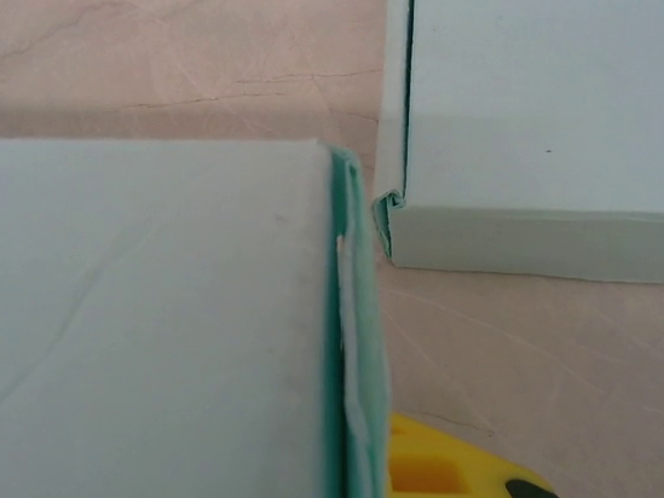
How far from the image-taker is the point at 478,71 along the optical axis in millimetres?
118

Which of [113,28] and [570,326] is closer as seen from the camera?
[570,326]

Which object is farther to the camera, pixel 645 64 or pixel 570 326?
pixel 570 326

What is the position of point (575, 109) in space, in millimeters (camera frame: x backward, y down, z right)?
(-110, -33, 57)

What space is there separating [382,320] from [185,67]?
127 mm

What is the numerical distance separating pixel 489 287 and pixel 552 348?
0.024 m

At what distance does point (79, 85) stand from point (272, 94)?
0.083 metres

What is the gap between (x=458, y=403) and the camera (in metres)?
0.130

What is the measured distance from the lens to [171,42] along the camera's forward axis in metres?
0.193

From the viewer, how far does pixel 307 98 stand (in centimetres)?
17.3

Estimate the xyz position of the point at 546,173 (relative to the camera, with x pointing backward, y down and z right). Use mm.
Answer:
(-106, -17, 48)

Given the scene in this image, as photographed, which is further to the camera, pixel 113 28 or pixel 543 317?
pixel 113 28

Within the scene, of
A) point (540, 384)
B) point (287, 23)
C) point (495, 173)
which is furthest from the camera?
point (287, 23)

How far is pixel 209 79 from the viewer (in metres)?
0.183

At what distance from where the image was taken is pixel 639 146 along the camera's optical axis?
10.5 centimetres

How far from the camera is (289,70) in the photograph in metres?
0.179

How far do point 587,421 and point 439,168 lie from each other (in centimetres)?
7.8

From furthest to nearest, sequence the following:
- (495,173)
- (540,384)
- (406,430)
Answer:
(540,384), (495,173), (406,430)

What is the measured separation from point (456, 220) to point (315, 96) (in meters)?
0.086

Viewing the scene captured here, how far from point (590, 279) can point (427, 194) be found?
0.206 ft

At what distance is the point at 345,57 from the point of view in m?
0.178

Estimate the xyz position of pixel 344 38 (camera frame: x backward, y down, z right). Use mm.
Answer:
(-181, -81, 5)

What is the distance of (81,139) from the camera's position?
0.182 metres
